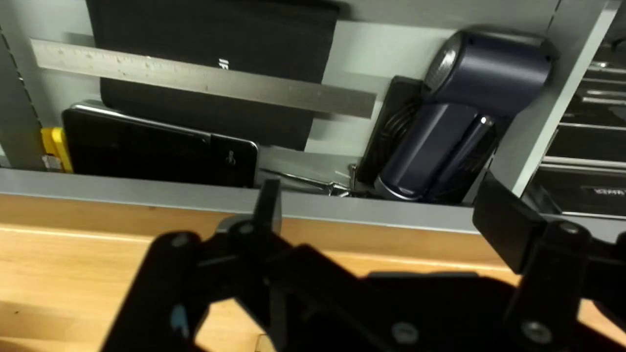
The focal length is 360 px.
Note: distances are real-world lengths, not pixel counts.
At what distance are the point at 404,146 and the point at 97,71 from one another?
0.971 feet

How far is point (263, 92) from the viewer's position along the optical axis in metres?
0.327

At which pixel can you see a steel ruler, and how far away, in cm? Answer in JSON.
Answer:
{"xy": [205, 80], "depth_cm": 32.4}

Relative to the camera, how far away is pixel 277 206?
0.137 m

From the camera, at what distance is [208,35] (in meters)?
0.303

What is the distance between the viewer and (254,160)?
37.7 centimetres

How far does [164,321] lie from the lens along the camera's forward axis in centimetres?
7.6

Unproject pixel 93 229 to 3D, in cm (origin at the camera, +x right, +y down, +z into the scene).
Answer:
(-17.5, 4.1, 28.5)

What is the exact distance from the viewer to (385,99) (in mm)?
366

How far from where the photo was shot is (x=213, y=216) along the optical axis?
0.310 m

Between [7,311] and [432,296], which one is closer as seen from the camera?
[432,296]

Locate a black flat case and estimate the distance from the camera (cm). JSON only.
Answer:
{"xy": [211, 28], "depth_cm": 30.0}

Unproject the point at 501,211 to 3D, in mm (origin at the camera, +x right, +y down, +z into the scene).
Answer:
(73, 13, 140)

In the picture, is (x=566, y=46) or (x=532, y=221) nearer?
(x=532, y=221)

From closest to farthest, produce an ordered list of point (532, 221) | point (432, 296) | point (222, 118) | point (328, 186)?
point (432, 296) → point (532, 221) → point (222, 118) → point (328, 186)

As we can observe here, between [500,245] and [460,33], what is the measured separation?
22.5cm

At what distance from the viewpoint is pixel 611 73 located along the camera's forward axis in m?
0.336

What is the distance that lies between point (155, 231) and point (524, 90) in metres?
0.328

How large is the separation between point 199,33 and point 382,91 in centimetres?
18.0
